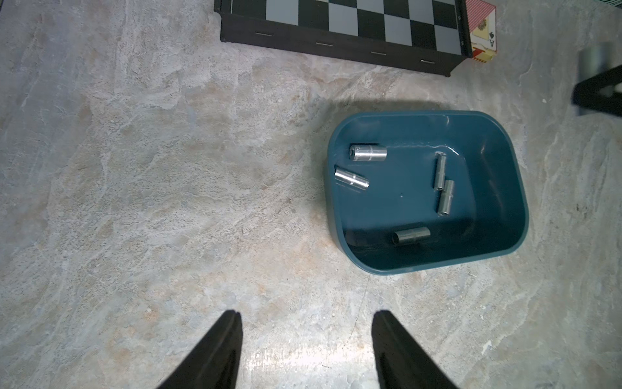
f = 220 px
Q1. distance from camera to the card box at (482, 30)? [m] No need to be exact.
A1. 0.36 metres

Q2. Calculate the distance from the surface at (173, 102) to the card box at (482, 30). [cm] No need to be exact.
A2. 48 centimetres

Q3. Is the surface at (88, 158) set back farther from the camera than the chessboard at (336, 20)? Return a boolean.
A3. false

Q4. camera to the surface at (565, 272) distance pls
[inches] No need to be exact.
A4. 13 inches

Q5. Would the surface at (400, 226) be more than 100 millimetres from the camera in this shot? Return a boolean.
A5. true

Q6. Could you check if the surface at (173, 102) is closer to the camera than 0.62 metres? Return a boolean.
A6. true

